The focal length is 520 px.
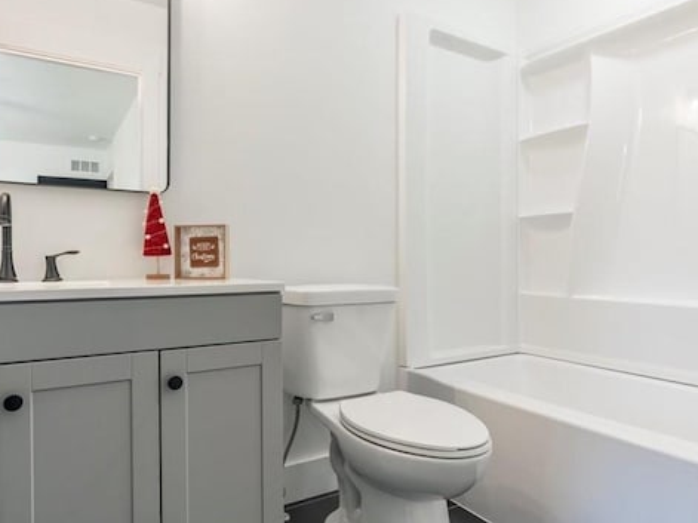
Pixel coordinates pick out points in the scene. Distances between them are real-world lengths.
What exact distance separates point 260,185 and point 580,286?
1.55 metres

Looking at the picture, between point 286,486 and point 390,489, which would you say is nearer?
point 390,489

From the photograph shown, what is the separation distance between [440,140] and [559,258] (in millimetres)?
817

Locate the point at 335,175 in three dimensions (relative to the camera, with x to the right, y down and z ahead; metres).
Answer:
(-0.06, -0.36, 2.13)

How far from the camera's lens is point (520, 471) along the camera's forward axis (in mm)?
1770

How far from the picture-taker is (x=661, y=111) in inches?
85.0

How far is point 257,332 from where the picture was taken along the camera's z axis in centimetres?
140

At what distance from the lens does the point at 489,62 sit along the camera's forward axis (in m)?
2.65

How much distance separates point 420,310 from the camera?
92.1 inches

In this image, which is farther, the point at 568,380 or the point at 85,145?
the point at 568,380

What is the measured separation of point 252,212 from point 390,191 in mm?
678

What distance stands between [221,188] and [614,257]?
1.71 metres

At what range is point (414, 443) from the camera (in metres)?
1.36

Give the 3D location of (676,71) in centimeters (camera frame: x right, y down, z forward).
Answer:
(131, -76, 211)

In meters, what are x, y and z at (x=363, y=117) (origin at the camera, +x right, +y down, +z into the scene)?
(0.06, -0.62, 2.22)

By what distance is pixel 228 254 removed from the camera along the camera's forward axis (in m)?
1.73

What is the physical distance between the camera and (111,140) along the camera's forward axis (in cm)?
163

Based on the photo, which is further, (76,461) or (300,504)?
(300,504)

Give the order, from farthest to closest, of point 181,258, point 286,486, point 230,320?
point 286,486, point 181,258, point 230,320

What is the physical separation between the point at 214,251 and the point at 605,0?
2.08 m

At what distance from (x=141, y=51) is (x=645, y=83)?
2.01 m

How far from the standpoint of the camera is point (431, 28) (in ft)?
7.80

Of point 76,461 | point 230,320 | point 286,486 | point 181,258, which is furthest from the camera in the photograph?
point 286,486
